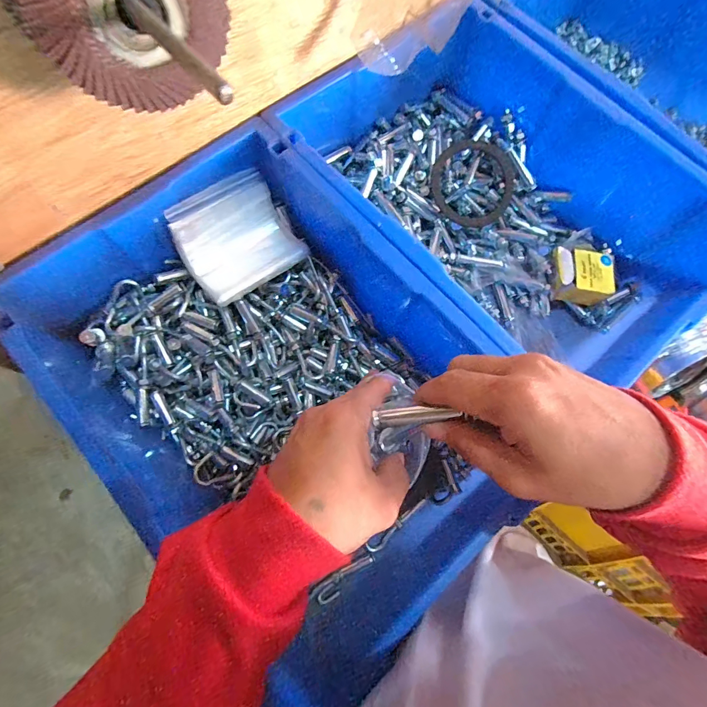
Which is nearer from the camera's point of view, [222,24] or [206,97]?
[222,24]

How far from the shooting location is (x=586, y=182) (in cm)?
49.4

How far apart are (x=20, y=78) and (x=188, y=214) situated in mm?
148

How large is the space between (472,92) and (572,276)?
0.280m

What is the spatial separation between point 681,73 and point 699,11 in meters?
0.066

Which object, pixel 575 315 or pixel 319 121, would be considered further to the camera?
pixel 575 315

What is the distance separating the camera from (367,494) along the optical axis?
219 millimetres

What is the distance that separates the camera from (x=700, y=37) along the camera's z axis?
1.694ft

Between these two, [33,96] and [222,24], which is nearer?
[222,24]

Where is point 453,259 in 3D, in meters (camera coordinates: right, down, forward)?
(0.124, -0.116, 0.471)

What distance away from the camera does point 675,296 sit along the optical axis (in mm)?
454

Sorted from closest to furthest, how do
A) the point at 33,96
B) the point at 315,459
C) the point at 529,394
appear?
1. the point at 529,394
2. the point at 315,459
3. the point at 33,96

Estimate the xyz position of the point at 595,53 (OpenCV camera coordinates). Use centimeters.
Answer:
(37.2, -46.0, 58.6)

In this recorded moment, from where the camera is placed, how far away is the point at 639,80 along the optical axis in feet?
1.900

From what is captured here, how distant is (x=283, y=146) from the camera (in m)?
0.365

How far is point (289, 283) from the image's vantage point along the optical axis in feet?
1.434

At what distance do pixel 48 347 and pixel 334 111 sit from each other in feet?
1.272

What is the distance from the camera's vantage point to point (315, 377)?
1.336ft

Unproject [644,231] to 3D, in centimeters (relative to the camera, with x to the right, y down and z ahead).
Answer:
(35.5, -14.9, 46.6)

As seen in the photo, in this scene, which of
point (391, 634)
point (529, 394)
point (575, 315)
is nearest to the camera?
point (529, 394)

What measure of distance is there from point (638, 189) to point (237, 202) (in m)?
0.465

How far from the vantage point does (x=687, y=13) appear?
20.23 inches
